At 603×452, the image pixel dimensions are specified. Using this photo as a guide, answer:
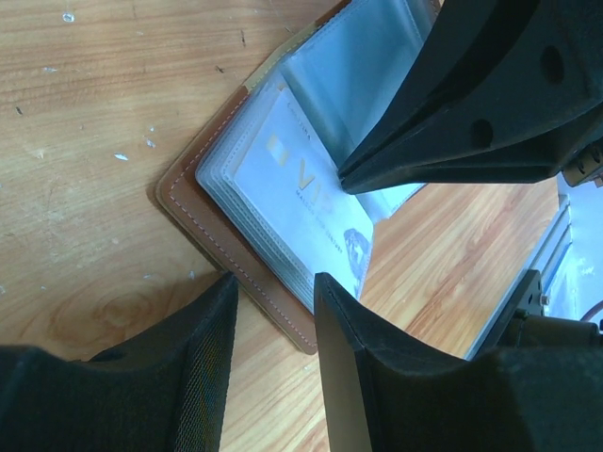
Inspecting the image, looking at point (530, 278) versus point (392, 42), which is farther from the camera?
point (530, 278)

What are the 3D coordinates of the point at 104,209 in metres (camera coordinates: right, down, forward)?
(-0.059, -0.005, 0.117)

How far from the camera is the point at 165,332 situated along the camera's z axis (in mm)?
86

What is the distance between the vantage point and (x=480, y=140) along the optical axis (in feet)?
0.388

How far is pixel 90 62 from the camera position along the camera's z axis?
113 mm

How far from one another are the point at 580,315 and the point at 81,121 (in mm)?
741

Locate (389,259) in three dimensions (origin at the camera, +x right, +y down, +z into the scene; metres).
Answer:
(0.050, 0.019, 0.237)

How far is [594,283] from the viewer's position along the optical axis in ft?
2.061

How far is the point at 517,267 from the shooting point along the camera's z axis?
0.419m

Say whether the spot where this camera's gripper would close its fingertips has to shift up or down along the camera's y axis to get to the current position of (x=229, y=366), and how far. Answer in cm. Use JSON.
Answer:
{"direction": "down", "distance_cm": 2.9}

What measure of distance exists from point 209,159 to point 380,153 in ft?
0.216

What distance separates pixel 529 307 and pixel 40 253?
0.444m

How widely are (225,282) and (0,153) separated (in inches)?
2.84

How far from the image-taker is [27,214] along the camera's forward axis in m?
0.102

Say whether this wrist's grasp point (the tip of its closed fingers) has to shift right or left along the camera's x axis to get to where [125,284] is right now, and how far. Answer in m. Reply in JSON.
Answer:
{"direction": "left", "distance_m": 0.044}

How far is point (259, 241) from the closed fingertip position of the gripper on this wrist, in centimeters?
1.5

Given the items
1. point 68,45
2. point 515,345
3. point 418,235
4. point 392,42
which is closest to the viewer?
point 68,45

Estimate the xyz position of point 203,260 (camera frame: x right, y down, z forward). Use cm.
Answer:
(-3.5, 1.2, 14.3)

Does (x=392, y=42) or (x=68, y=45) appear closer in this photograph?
(x=68, y=45)

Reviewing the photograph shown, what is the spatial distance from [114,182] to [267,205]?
0.169 ft

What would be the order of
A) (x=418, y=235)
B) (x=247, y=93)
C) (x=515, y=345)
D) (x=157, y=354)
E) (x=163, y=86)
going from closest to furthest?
(x=157, y=354) → (x=163, y=86) → (x=247, y=93) → (x=418, y=235) → (x=515, y=345)

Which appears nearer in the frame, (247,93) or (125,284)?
(125,284)

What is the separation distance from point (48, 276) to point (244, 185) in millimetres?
65

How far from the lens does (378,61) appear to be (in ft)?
0.611

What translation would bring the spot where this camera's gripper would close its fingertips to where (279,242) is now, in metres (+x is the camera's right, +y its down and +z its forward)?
(0.002, -0.014, 0.002)

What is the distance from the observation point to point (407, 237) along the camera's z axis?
25.2cm

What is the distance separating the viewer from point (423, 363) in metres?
0.073
